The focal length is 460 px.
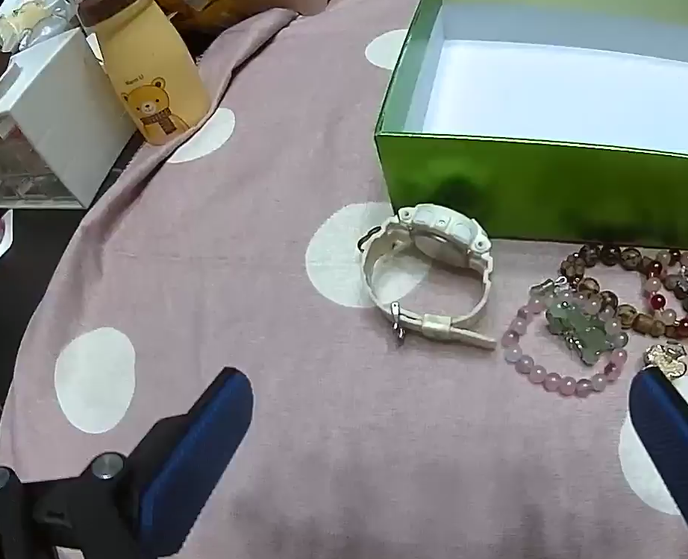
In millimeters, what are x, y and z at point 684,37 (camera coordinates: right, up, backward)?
(265, 194, -253)

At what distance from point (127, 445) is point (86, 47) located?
0.296 m

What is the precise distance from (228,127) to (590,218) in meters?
0.273

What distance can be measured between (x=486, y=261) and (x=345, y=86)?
207mm

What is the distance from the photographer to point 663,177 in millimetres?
163

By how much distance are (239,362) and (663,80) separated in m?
0.360

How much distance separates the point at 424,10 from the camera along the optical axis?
263mm

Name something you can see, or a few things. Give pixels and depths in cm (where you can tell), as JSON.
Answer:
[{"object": "open green box", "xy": [618, 207], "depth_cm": 18.9}, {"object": "gold flower brooch", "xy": [667, 360]}, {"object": "yellow bear bottle", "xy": [148, 65], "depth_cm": 30.0}, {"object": "white watch", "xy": [432, 274], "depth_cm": 23.7}, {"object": "white drawer box", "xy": [44, 133]}, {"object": "brown bead bracelet", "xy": [611, 274]}]

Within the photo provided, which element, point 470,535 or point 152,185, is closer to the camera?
point 470,535

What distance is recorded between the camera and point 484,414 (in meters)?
0.194

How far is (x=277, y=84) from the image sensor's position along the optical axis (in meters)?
0.360

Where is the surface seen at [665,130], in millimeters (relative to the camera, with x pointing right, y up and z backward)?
(215, 101, -244)

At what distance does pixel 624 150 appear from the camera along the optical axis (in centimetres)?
15.9

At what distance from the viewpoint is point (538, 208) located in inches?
8.13

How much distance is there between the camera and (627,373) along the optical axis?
183 millimetres

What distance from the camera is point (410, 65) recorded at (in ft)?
0.786

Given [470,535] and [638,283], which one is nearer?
[470,535]

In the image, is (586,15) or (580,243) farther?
(586,15)
